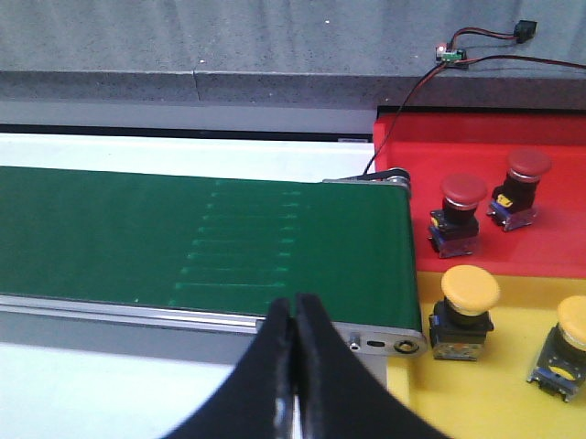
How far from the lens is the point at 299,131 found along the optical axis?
0.603 metres

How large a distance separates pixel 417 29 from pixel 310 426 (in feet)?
2.064

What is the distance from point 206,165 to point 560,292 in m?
0.404

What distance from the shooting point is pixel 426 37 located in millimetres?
591

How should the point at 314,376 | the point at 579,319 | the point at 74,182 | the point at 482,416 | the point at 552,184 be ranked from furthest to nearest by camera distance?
the point at 552,184
the point at 74,182
the point at 482,416
the point at 579,319
the point at 314,376

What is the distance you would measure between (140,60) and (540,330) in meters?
0.530

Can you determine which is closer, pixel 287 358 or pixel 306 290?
pixel 287 358

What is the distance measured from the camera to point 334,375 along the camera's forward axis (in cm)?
7.7

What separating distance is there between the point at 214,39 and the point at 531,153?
42.1 cm

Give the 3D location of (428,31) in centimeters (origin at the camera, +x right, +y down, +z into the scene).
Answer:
(18.3, -23.6, 60.3)

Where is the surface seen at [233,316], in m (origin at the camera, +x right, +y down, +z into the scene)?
(-0.039, 0.076, 0.316)

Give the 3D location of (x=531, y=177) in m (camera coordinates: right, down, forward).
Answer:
(0.216, -0.028, 0.407)

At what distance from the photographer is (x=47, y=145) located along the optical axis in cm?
62.7

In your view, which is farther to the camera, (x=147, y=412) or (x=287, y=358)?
(x=147, y=412)

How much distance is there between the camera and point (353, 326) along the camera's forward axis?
0.990ft

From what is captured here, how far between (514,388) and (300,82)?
0.379 metres

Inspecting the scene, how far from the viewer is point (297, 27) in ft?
2.085

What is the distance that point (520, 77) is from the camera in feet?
1.638

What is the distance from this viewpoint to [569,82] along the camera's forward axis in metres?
0.495

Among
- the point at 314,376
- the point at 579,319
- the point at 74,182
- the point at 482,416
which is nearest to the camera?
the point at 314,376

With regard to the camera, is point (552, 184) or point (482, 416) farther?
point (552, 184)

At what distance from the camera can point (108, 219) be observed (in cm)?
39.1

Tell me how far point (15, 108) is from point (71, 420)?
1.533ft
